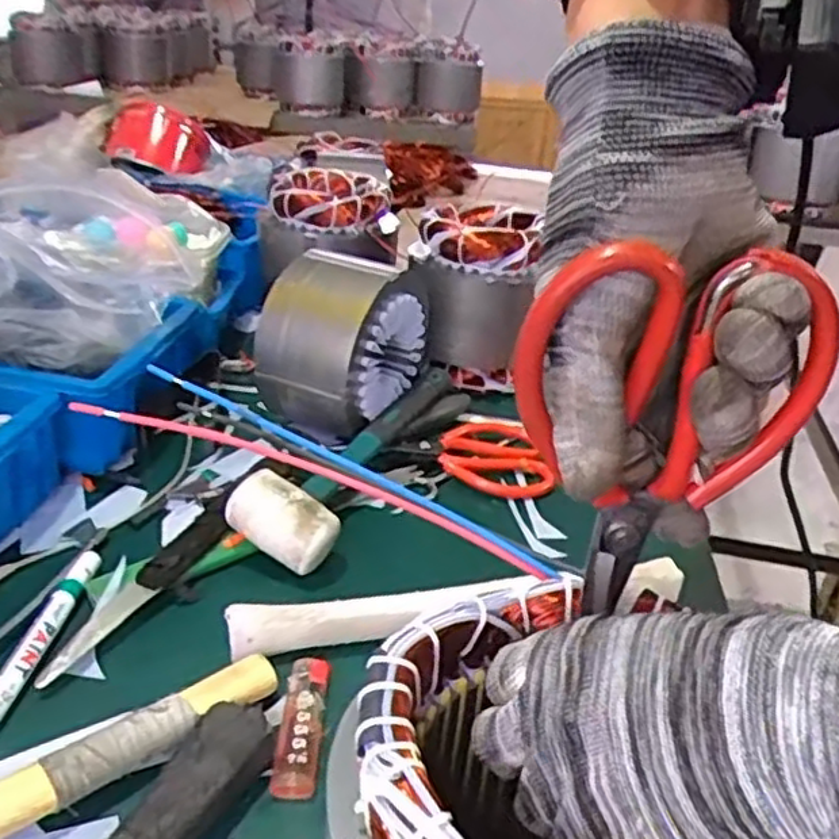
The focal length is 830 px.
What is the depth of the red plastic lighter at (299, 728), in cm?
46.1
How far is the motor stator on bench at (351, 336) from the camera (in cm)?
74.1
